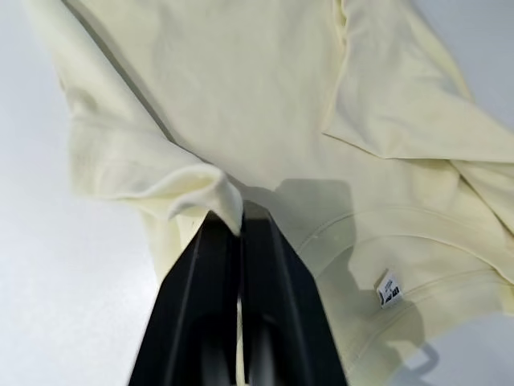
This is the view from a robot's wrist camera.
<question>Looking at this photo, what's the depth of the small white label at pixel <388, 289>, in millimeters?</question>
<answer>Looks like 142 millimeters.</answer>
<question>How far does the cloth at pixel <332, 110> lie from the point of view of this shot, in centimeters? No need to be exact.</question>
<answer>About 16 centimeters.</answer>
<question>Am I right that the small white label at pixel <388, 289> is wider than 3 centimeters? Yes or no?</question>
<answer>No.</answer>
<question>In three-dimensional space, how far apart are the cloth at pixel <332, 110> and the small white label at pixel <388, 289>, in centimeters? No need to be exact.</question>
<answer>Approximately 12 centimeters.</answer>
